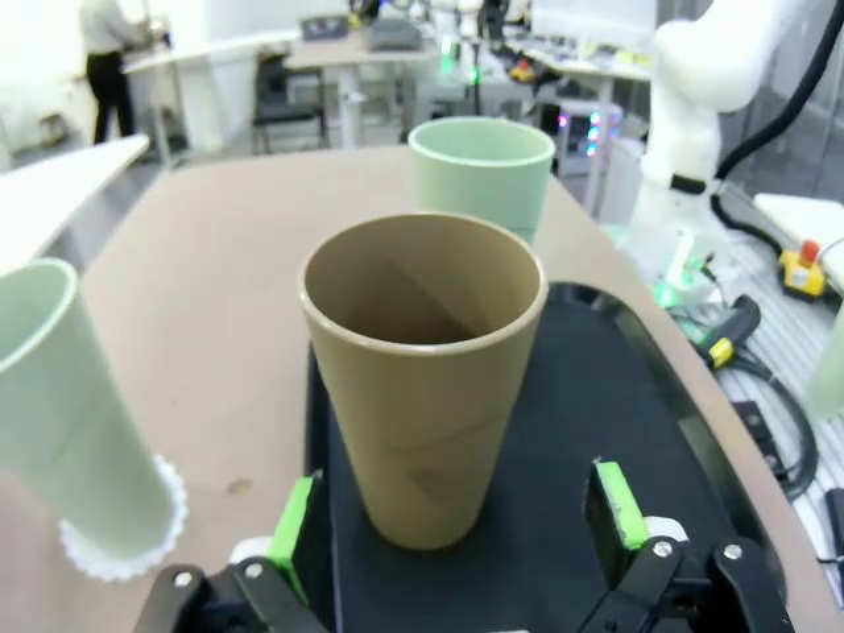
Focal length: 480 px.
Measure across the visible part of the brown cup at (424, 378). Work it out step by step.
Physical size ~ 7.5 cm
Endpoints: (311, 345), (513, 405)
Size in pixels = sqrt((513 - 311)**2 + (405 - 345)**2) = 211 px
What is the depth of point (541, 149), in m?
0.280
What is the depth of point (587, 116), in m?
2.586
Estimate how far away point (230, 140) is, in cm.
329.9
